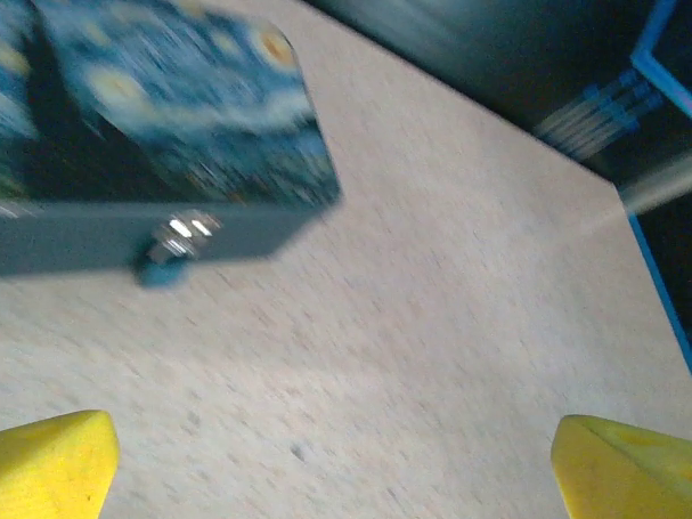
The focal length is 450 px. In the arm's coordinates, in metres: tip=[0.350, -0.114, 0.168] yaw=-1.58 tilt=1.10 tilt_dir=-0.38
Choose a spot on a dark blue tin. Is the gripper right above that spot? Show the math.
Dark blue tin: pixel (169, 114)
Spot straight below the gripper: (141, 478)
Gap right in the picture ≈ -0.036 m (as if seen from straight overhead; perspective puts the point's pixel right of the landing spot)
Gap up in the picture ≈ 0.149 m
Picture right, in the arm's axes = (cos(yaw), sin(yaw)) = (cos(-1.58), sin(-1.58)) = (-0.009, -1.000)
Picture up, in the arm's axes = (-sin(yaw), cos(yaw)) = (1.000, -0.009)
Move = gap right · picture right + gap up · picture up = -0.036 · (-0.009, -1.000) + 0.149 · (1.000, -0.009) = (0.149, 0.035) m
New position = tip + move = (0.350, -0.114) + (0.149, 0.035) = (0.499, -0.079) m
Length of the move = √(0.149² + 0.035²) = 0.153 m
Lined up (within 0.02 m)? 0.153 ≥ 0.02, so no
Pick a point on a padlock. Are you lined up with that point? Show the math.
Padlock: pixel (185, 228)
Spot straight below the gripper: (141, 478)
Gap right in the picture ≈ -0.015 m (as if seen from straight overhead; perspective puts the point's pixel right of the landing spot)
Gap up in the picture ≈ 0.104 m
Picture right, in the arm's axes = (cos(yaw), sin(yaw)) = (cos(-1.58), sin(-1.58)) = (-0.009, -1.000)
Picture up, in the arm's axes = (-sin(yaw), cos(yaw)) = (1.000, -0.009)
Move = gap right · picture right + gap up · picture up = -0.015 · (-0.009, -1.000) + 0.104 · (1.000, -0.009) = (0.104, 0.014) m
New position = tip + move = (0.350, -0.114) + (0.104, 0.014) = (0.454, -0.100) m
Length of the move = √(0.104² + 0.014²) = 0.105 m
Lined up (within 0.02 m)? 0.105 ≥ 0.02, so no
